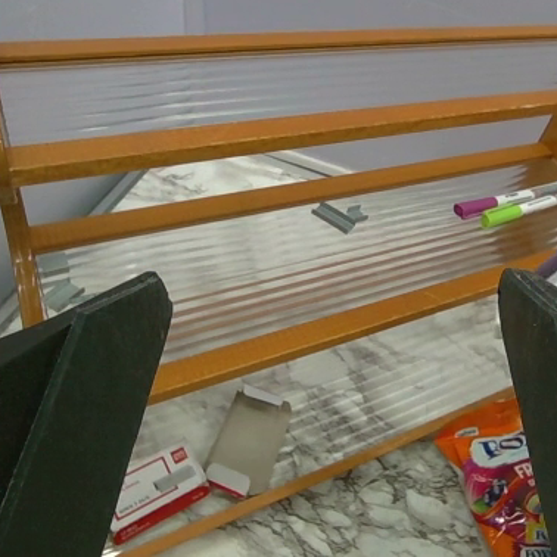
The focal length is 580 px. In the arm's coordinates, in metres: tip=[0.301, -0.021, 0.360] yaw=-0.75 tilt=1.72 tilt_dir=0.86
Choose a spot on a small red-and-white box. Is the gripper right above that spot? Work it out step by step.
Small red-and-white box: at (167, 482)
Where the gripper would land: (293, 407)
Offset right in the picture ≈ -0.055 m
Offset up in the picture ≈ 0.078 m, ignoring height (the point only appears below the landing spot because of the viewpoint)
Picture right, in the arm's axes = (cos(yaw), sin(yaw)) = (cos(-0.75), sin(-0.75)) = (0.732, -0.682)
Picture up, in the arm's axes = (-sin(yaw), cos(yaw)) = (0.682, 0.732)
Move = offset right × picture right + offset up × picture up = -0.055 × (0.732, -0.682) + 0.078 × (0.682, 0.732) = (0.013, 0.095) m
Target = tip + move = (0.301, -0.021) + (0.013, 0.095) = (0.314, 0.074) m
Length of the move = √(0.013² + 0.095²) = 0.096 m
Lined up (within 0.02 m)? 0.096 ≥ 0.02, so no
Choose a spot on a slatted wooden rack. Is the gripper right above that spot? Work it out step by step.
Slatted wooden rack: at (134, 99)
Where the gripper would land: (293, 407)
Offset right in the picture ≈ -0.092 m
Offset up in the picture ≈ 0.150 m
Picture right, in the arm's axes = (cos(yaw), sin(yaw)) = (cos(-0.75), sin(-0.75)) = (0.732, -0.682)
Picture up, in the arm's axes = (-sin(yaw), cos(yaw)) = (0.682, 0.732)
Move = offset right × picture right + offset up × picture up = -0.092 × (0.732, -0.682) + 0.150 × (0.682, 0.732) = (0.035, 0.173) m
Target = tip + move = (0.301, -0.021) + (0.035, 0.173) = (0.336, 0.152) m
Length of the move = √(0.035² + 0.173²) = 0.177 m
Lined up (within 0.02 m)? 0.177 ≥ 0.02, so no
